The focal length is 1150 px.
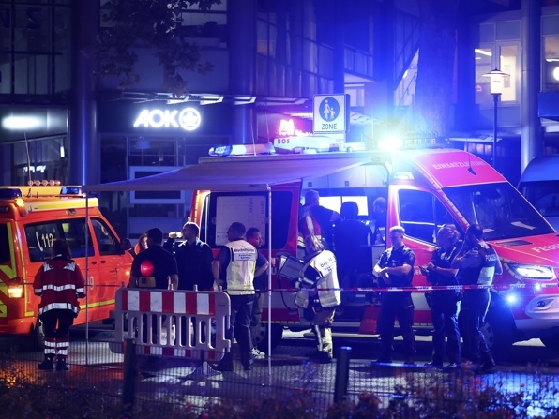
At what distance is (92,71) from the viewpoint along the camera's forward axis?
27.8 m

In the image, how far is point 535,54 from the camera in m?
45.4

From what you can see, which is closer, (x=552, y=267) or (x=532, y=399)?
(x=532, y=399)

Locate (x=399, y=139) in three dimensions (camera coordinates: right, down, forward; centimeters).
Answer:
(152, -90, 1471)

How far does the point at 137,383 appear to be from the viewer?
8564mm

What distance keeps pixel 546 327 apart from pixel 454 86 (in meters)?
34.8

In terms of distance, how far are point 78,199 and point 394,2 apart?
3007 centimetres

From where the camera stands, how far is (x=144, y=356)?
12.1 meters

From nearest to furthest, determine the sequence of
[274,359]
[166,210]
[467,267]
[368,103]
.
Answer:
[274,359] < [467,267] < [166,210] < [368,103]

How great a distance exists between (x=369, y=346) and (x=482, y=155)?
31.9 meters

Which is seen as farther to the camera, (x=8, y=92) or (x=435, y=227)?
(x=8, y=92)

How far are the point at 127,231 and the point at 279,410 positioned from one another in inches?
815

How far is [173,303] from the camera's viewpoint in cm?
1191

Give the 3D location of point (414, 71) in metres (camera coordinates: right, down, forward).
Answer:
(5.59, -5.73, 47.98)

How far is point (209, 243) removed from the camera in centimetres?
1565

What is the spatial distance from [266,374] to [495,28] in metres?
39.3

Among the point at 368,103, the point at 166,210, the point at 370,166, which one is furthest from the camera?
the point at 368,103

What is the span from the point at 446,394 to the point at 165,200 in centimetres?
2100

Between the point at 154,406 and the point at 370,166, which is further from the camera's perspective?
the point at 370,166

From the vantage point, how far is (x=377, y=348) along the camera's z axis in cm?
1535

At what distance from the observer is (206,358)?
38.3 feet

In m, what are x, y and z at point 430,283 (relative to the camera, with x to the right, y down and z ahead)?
(1.70, 0.83, 13.02)

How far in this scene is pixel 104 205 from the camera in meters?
28.1
